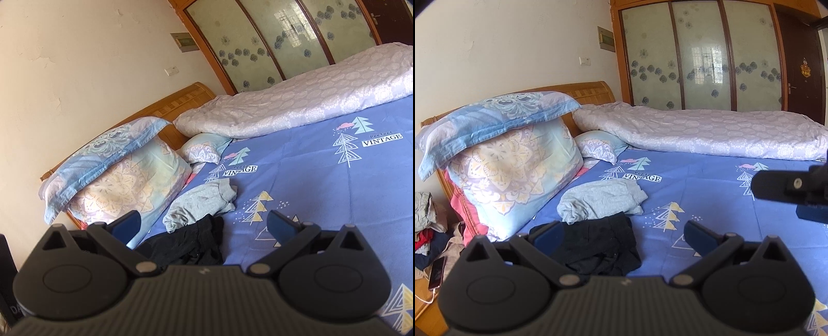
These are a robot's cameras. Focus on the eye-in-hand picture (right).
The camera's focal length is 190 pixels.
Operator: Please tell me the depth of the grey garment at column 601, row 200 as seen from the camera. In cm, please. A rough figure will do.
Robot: approx. 61 cm
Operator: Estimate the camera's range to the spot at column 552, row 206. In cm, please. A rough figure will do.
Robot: approx. 66 cm
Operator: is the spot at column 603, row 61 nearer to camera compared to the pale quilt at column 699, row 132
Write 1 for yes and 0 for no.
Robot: 0
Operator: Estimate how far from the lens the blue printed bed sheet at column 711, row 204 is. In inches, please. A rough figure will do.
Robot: approx. 23 in
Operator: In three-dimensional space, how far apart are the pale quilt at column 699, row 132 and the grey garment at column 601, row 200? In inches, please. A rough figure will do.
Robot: approx. 30 in
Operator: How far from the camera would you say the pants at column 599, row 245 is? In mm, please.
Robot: approx. 398 mm
